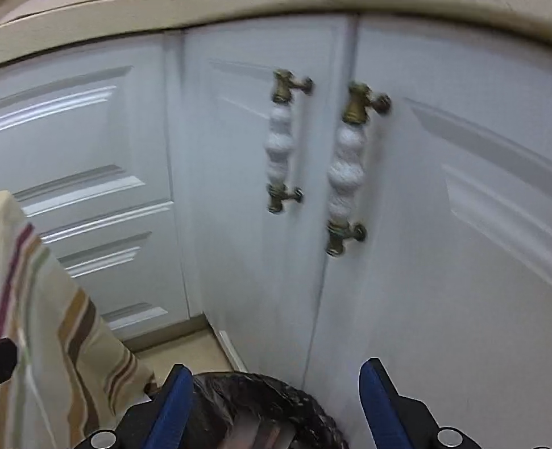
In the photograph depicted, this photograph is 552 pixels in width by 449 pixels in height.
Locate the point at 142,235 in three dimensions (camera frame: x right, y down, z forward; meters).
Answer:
(-0.256, 0.016, 0.641)

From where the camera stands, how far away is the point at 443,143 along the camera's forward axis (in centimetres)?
17.0

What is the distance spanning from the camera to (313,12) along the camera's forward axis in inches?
8.79

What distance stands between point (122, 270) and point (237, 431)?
1.380 feet

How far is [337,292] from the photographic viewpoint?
11.38 inches

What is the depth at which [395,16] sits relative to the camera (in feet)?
0.558

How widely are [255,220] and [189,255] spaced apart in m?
0.357

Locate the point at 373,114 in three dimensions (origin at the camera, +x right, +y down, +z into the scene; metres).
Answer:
(0.061, -0.071, 0.209)

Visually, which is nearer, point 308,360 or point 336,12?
point 336,12

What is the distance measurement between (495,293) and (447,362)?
0.062 meters

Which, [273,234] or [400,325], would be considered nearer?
[400,325]

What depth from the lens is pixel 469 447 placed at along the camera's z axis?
0.061 m

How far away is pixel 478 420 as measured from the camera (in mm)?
166

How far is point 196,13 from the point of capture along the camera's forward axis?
37.5cm

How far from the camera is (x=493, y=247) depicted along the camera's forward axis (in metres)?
0.152

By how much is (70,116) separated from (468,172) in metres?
0.543

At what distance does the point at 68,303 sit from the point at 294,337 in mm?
308

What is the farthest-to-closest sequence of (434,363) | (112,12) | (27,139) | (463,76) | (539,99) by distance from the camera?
(27,139)
(112,12)
(434,363)
(463,76)
(539,99)

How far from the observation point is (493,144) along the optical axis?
0.142m

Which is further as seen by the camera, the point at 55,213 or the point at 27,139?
the point at 55,213

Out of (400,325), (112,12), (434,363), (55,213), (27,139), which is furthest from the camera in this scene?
(55,213)

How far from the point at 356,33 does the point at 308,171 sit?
11.7 cm

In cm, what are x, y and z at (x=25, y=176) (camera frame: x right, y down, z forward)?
(-40.7, -9.7, 46.5)
